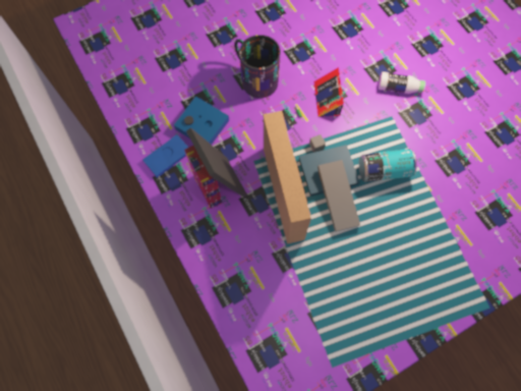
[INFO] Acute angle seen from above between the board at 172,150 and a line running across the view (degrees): 40
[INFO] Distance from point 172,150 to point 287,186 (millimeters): 353
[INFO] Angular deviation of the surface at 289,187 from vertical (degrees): 90
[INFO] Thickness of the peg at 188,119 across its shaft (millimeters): 22
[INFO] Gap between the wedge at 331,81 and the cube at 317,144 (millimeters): 63
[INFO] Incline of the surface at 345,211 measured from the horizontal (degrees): 11
